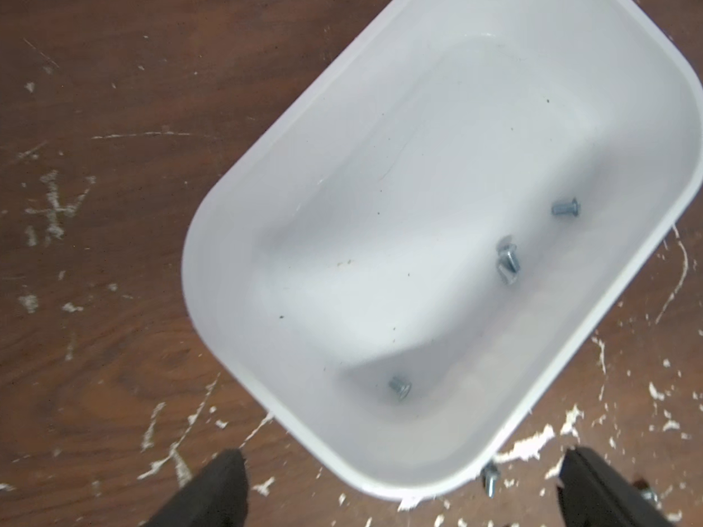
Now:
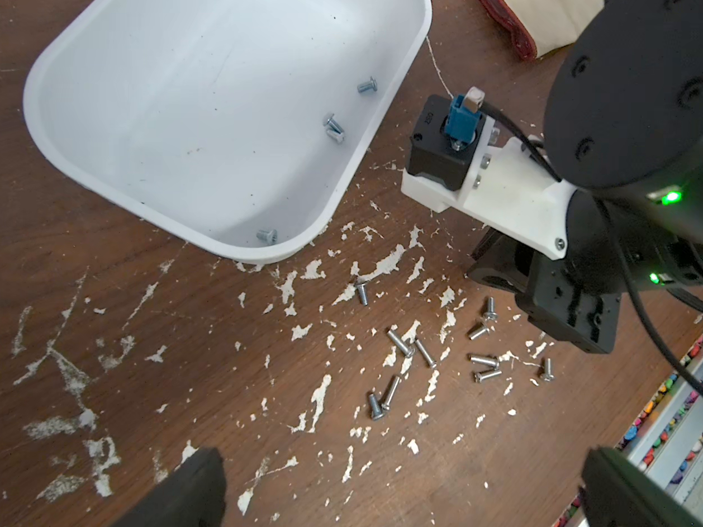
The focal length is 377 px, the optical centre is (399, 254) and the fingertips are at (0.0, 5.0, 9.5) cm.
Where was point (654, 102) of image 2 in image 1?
out of view
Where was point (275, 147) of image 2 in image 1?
[432, 271]
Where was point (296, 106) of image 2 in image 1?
[469, 219]
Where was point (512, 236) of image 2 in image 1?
out of view
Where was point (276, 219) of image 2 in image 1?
[414, 367]
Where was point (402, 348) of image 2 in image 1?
out of view
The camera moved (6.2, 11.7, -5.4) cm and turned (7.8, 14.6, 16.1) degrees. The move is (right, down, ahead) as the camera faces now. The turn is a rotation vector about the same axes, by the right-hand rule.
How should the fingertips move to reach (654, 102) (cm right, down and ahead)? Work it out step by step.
Match in image 1: out of view, so can't triangulate
Depth by eye ≈ 8.6 cm
Right of the camera ≈ 5.8 cm
Down from the camera ≈ -3.3 cm
Offset = (right, down, depth) − fingertips = (5.8, -3.3, 8.6) − (0.0, 5.0, 9.5) = (5.8, -8.3, -0.9) cm
Is that point where the fingertips would close? no
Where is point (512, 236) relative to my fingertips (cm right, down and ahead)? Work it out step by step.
Match in image 1: out of view, so can't triangulate
Depth by eye ≈ 17.9 cm
Right of the camera = (x − centre x) × depth ÷ focal length = (512 − 399) × 17.9 ÷ 377 = 5.4 cm
Down from the camera = (y − centre y) × depth ÷ focal length = (236 − 254) × 17.9 ÷ 377 = -0.9 cm
Offset = (right, down, depth) − fingertips = (5.4, -0.9, 17.9) − (0.0, 5.0, 9.5) = (5.4, -5.9, 8.4) cm
Is that point where the fingertips would close? no
